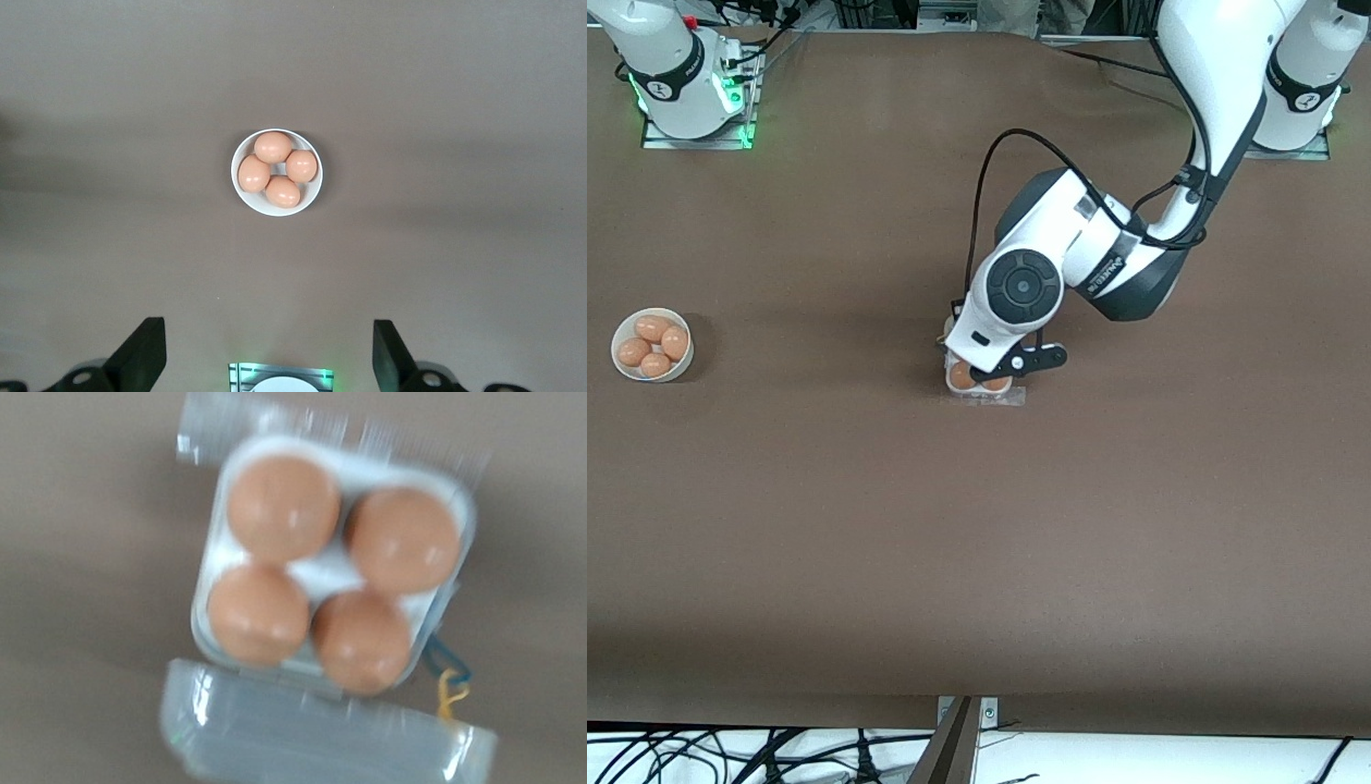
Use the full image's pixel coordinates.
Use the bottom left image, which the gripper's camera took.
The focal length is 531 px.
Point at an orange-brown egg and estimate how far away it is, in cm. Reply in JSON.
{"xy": [284, 507], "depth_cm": 20.6}
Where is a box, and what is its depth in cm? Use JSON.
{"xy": [221, 527], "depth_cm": 22.7}
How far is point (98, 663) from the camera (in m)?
0.281
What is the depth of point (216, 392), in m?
0.220
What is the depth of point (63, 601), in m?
0.264
